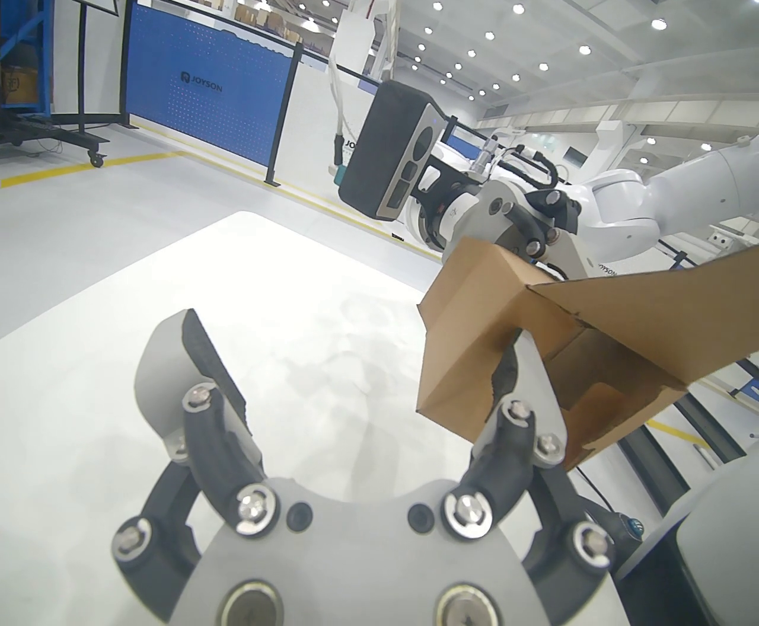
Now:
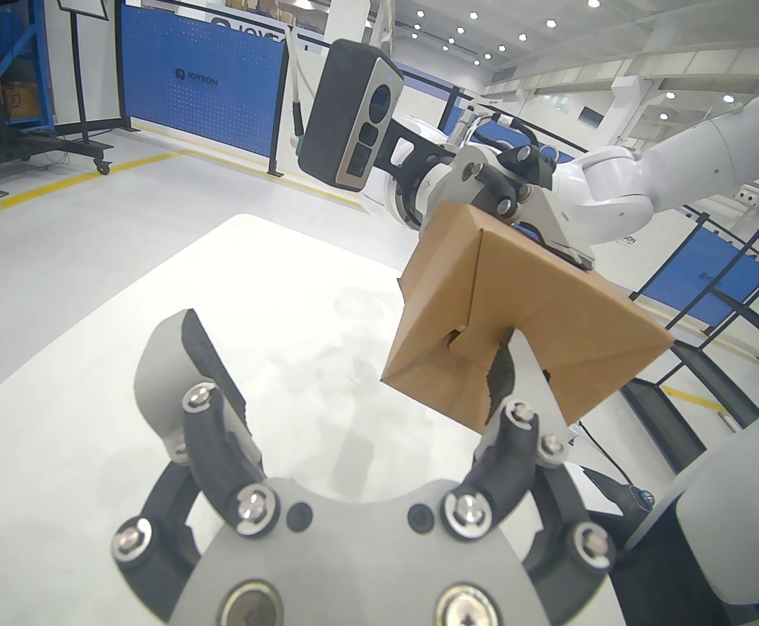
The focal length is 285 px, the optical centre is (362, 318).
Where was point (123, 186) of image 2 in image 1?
[115, 180]
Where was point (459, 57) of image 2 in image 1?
[455, 91]
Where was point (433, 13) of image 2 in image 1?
[433, 47]
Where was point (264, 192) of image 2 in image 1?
[260, 199]
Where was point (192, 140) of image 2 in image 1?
[190, 143]
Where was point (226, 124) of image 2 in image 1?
[226, 131]
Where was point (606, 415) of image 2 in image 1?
hidden
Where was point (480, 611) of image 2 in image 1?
on the gripper
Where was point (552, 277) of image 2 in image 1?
moved
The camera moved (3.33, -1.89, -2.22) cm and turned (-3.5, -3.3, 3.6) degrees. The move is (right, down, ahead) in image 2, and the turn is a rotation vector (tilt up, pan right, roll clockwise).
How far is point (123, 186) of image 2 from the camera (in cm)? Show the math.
Same point in image 1: (115, 180)
Lens distortion: too large to triangulate
Estimated depth ≈ 176.8 cm
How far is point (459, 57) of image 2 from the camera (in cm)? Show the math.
Same point in image 1: (455, 91)
Lens distortion: too large to triangulate
Estimated depth ≈ 485.1 cm
